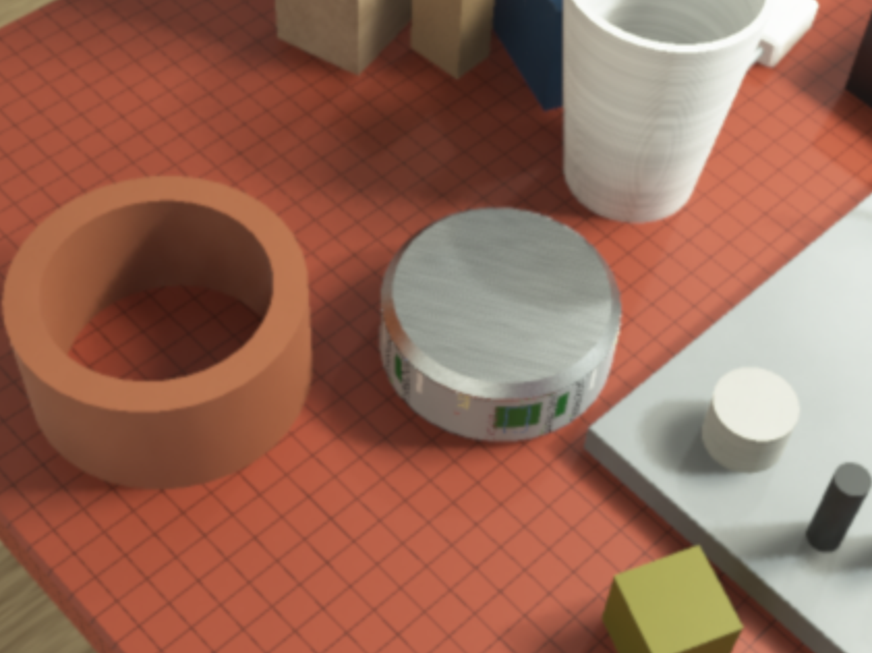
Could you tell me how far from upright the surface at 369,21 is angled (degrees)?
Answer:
0
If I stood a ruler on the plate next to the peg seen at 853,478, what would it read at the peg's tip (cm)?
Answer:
3.8
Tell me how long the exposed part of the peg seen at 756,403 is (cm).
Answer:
2.1
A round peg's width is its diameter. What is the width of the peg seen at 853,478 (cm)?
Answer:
1.2
